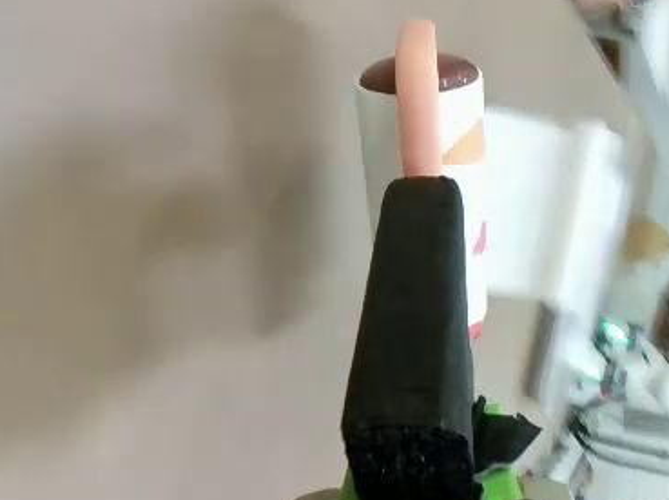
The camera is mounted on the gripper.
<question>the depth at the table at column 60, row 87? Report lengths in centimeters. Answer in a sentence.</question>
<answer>Looking through the camera, the table at column 60, row 87 is about 16.4 centimeters away.</answer>
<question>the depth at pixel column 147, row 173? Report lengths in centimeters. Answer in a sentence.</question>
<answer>Looking through the camera, pixel column 147, row 173 is about 19.9 centimeters away.</answer>
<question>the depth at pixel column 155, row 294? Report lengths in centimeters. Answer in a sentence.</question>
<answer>Looking through the camera, pixel column 155, row 294 is about 21.4 centimeters away.</answer>
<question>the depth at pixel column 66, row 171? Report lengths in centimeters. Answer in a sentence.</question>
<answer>Looking through the camera, pixel column 66, row 171 is about 17.3 centimeters away.</answer>
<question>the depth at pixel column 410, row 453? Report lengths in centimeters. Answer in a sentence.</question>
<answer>Looking through the camera, pixel column 410, row 453 is about 9.7 centimeters away.</answer>
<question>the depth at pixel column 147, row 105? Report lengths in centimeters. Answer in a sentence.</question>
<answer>Looking through the camera, pixel column 147, row 105 is about 19.2 centimeters away.</answer>
